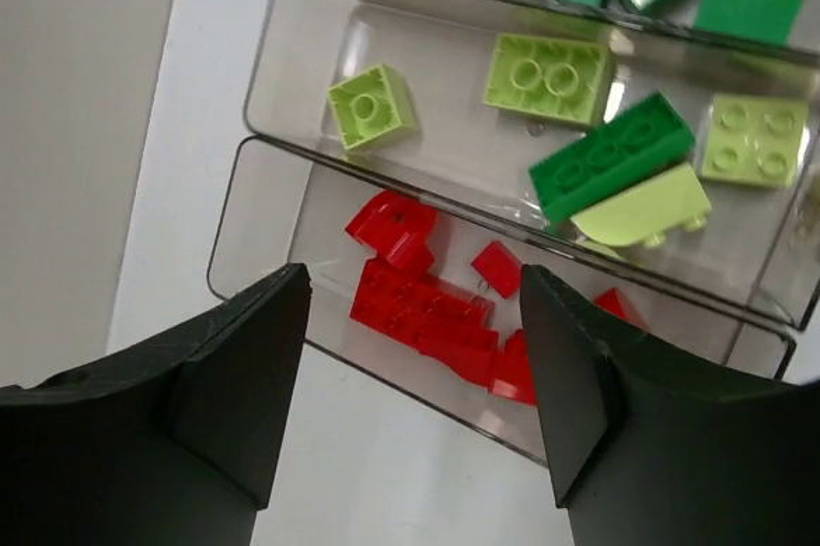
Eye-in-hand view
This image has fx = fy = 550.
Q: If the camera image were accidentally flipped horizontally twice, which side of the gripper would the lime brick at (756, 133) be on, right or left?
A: Right.
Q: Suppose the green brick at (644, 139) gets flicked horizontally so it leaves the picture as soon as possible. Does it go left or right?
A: Right.
